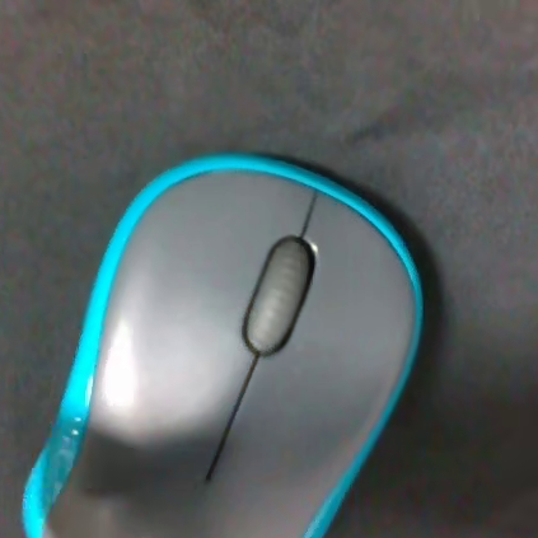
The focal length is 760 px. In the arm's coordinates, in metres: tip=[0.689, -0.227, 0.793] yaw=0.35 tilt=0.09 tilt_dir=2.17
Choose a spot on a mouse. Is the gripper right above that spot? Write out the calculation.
Mouse: pixel (248, 346)
Spot straight below the gripper: (281, 462)
Gap right in the image ≈ -0.005 m
Gap up in the image ≈ 0.020 m
Image right, in the arm's axes = (cos(yaw), sin(yaw)) = (cos(0.35), sin(0.35)) = (0.939, 0.343)
Image up, in the arm's axes = (-sin(yaw), cos(yaw)) = (-0.343, 0.939)
Move = gap right · image right + gap up · image up = -0.005 · (0.939, 0.343) + 0.020 · (-0.343, 0.939) = (-0.012, 0.017) m
Target = tip + move = (0.689, -0.227) + (-0.012, 0.017) = (0.677, -0.210) m
Distance to move = √((-0.012)² + 0.017²) = 0.021 m
Lined up (within 0.02 m)? 0.021 ≥ 0.02, so no
